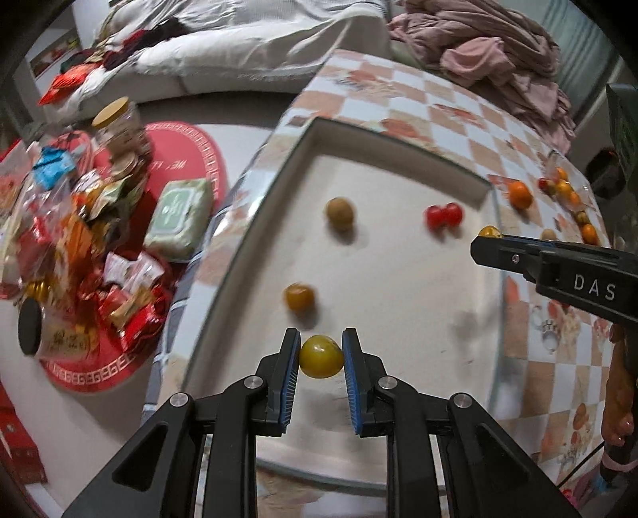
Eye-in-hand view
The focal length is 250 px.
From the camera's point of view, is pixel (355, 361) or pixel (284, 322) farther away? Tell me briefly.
Pixel (284, 322) is further away.
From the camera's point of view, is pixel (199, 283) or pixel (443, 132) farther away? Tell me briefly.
Pixel (443, 132) is further away.
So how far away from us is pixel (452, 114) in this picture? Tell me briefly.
Its depth is about 31.4 cm.
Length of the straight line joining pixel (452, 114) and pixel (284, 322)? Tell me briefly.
The distance is about 42.1 cm.
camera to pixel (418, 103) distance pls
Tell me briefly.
Somewhere near 31.1 cm.
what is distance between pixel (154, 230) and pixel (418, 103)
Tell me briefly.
I get 48.1 cm.
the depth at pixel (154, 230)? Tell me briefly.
I'd say 33.4 cm.
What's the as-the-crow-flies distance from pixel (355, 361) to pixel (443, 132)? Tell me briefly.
Best guess: 35.0 cm.
